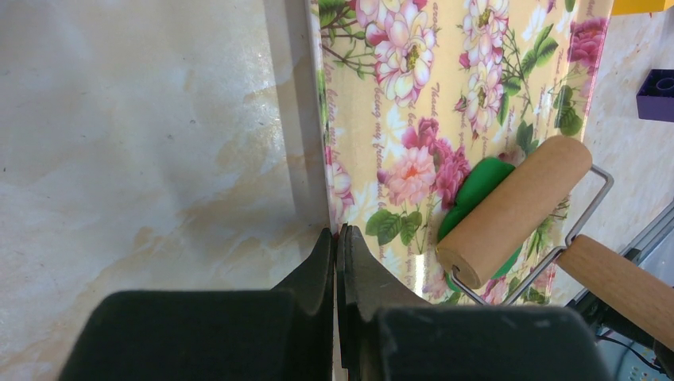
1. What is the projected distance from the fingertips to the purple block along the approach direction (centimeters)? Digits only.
19.6
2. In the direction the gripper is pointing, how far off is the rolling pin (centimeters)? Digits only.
0.9
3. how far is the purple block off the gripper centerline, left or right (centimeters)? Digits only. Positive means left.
-29.4
